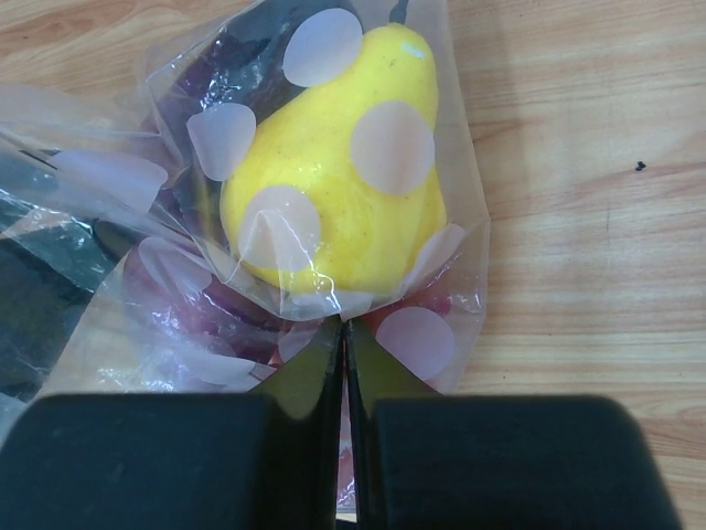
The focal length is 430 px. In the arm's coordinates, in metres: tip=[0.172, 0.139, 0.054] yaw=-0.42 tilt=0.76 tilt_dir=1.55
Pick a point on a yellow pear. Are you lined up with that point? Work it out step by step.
Yellow pear: pixel (376, 231)
Going straight down, the gripper lands at: (380, 292)
Gap right in the image: about 0.017 m
Gap up in the image: about 0.034 m
Image right, in the arm's axes = (cos(yaw), sin(yaw)) = (cos(-0.42), sin(-0.42)) = (0.913, -0.408)
Image up, in the arm's axes = (-sin(yaw), cos(yaw)) = (0.408, 0.913)
Move = gap right * image right + gap up * image up = 0.017 * (0.913, -0.408) + 0.034 * (0.408, 0.913) = (0.029, 0.024) m
New position = tip + move = (0.172, 0.139) + (0.029, 0.024) = (0.201, 0.163) m
Length of the move = sqrt(0.029^2 + 0.024^2) = 0.038 m
Lined up (within 0.02 m)? 0.038 >= 0.02, so no
